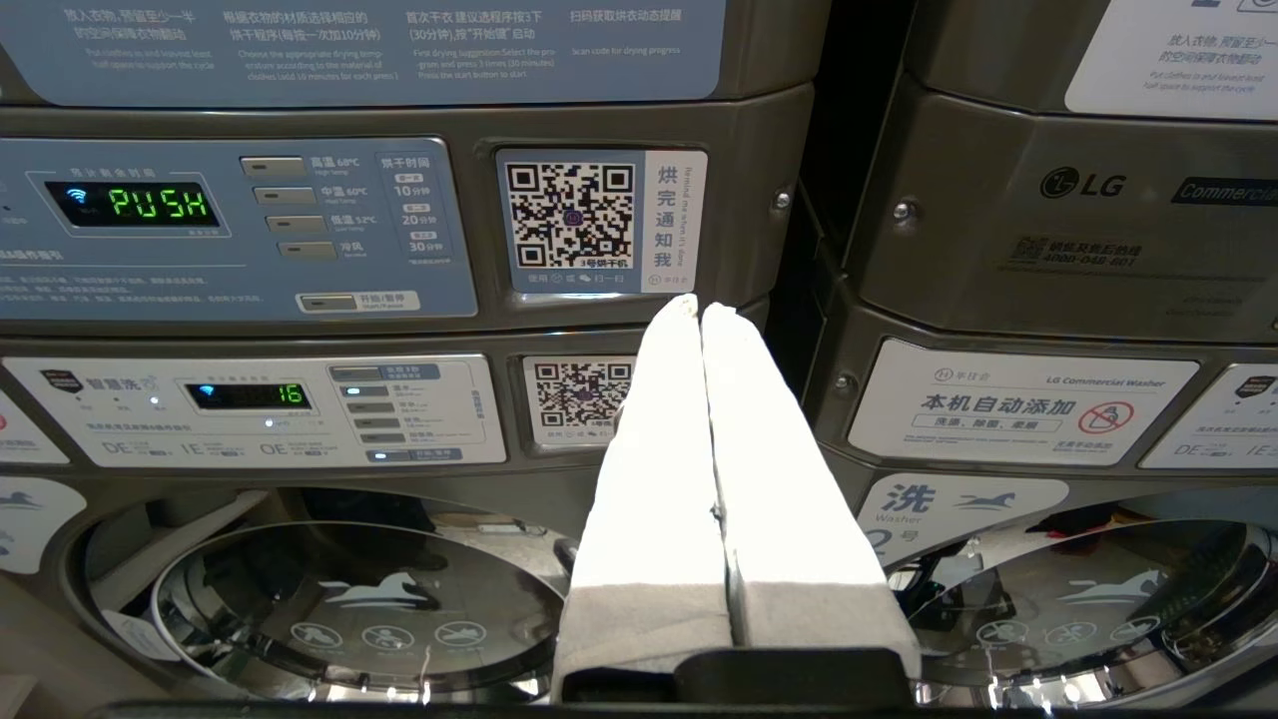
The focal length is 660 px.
> To drag the paper label at pixel <925, 510> away from the QR sticker at pixel <570, 198>, should I pull it rightward in the picture?
yes
> Someone says the QR sticker at pixel <570, 198> is nearer to the camera than the paper label at pixel <925, 510>. Are they right?
yes
> If you pan a magnifier downward starting at the photo's top edge, which of the white QR-code sticker at pixel <579, 385> or the QR sticker at pixel <570, 198> does it pass over first?
the QR sticker
> After rotating the photo 90 degrees counterclockwise, is the QR sticker at pixel <570, 198> lower or higher than the paper label at pixel <925, 510>?
lower
> From the camera's view, which way should the printed label at pixel <956, 405> not be slid if it is meant to get closer to the white QR-code sticker at pixel <579, 385> sideways: right or left?
right
> If the printed label at pixel <956, 405> tows the white QR-code sticker at pixel <579, 385> behind it, which way is the pair heading in the image, left or right?
right
